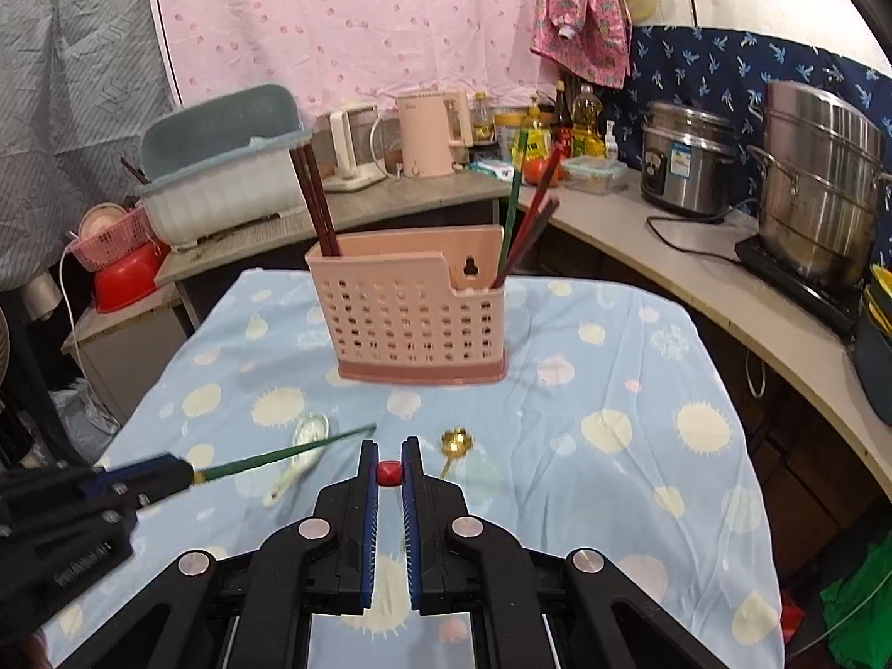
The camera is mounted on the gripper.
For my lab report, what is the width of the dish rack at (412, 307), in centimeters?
18.1
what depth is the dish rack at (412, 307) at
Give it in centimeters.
36.3
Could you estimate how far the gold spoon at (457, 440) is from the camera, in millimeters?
337
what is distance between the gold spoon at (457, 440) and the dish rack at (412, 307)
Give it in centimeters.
12.9
